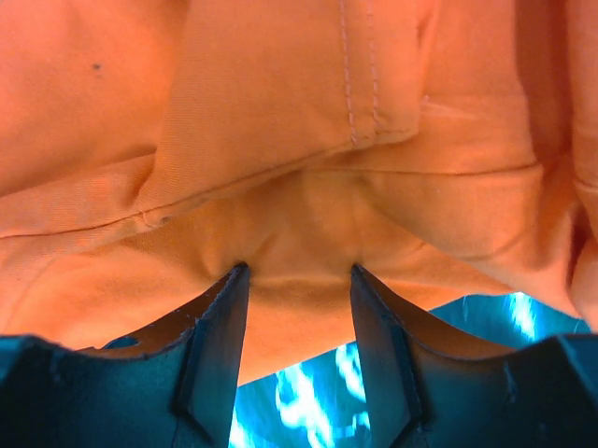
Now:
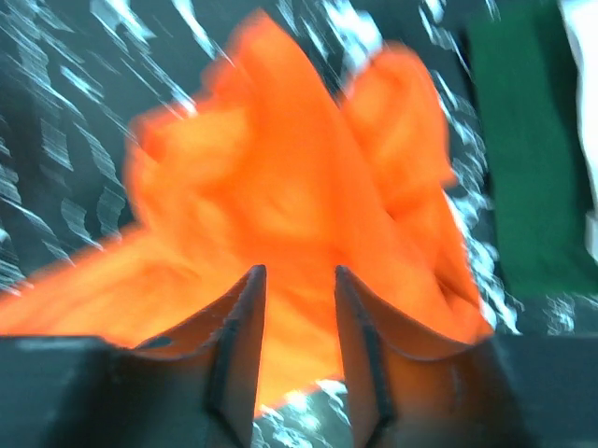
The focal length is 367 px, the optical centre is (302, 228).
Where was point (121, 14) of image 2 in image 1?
out of view
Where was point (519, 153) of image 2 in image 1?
out of view
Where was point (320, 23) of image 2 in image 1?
out of view
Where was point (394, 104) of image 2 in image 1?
out of view
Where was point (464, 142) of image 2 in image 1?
out of view
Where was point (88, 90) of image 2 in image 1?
out of view
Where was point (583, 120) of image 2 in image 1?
out of view
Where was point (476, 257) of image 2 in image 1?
out of view
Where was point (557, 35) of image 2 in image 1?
out of view
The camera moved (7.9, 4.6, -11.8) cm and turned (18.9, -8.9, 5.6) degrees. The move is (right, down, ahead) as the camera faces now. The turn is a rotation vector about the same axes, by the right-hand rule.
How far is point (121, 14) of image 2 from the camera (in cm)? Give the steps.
Match in image 1: out of view, so can't triangulate
Estimated depth: about 24.5 cm
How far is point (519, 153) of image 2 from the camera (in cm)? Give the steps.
Match in image 1: out of view, so can't triangulate
Estimated depth: about 22.2 cm
